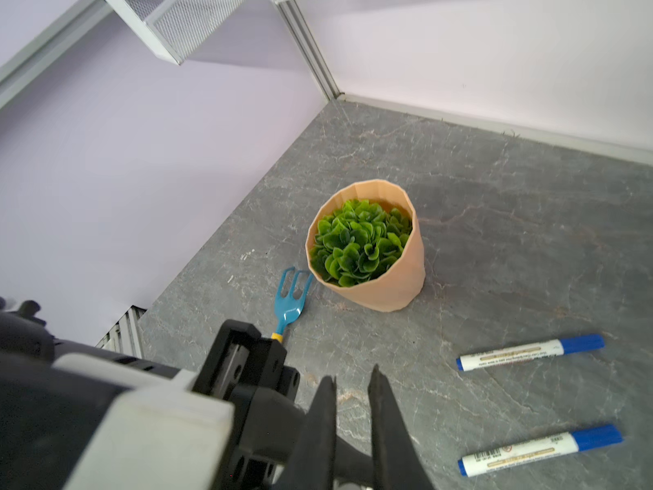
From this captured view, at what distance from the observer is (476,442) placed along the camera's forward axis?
26.9cm

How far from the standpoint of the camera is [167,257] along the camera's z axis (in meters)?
0.698

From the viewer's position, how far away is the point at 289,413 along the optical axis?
4.69 inches

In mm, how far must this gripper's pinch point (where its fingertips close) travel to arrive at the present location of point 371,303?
236

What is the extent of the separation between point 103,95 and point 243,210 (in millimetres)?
307

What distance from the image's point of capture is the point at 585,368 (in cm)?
24.7

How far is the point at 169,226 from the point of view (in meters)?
0.670

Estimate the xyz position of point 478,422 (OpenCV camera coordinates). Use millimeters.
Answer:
(157, 171, 274)

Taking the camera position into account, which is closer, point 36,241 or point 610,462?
point 610,462

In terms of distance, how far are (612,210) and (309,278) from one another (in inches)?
15.76

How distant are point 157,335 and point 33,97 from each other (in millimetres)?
438

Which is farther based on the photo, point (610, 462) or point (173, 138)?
point (173, 138)

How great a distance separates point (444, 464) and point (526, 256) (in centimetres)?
23.6

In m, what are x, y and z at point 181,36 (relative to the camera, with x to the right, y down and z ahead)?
(-0.213, -0.291, 0.420)

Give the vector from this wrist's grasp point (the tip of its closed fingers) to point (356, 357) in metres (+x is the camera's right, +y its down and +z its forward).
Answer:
(0.034, 0.094, 0.276)

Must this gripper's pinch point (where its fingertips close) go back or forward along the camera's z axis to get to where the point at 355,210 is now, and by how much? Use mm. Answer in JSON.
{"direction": "forward", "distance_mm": 233}

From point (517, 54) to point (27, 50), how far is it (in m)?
0.709

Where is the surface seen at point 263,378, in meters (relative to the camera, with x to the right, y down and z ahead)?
(-0.031, 0.064, 0.146)

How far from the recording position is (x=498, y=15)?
0.331 metres

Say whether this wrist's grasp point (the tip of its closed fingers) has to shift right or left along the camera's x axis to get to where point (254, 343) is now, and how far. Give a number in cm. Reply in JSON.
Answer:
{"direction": "left", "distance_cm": 4.4}

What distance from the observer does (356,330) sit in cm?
38.8

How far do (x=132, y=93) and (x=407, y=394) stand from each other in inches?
26.14

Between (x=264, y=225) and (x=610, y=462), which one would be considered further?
(x=264, y=225)

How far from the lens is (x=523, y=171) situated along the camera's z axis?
0.365m

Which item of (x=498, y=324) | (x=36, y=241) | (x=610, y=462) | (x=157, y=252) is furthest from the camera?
(x=157, y=252)

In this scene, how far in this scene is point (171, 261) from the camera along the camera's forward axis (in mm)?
705

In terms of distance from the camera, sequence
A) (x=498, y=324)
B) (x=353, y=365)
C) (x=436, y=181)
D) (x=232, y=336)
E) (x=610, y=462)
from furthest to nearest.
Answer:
(x=436, y=181), (x=353, y=365), (x=498, y=324), (x=610, y=462), (x=232, y=336)
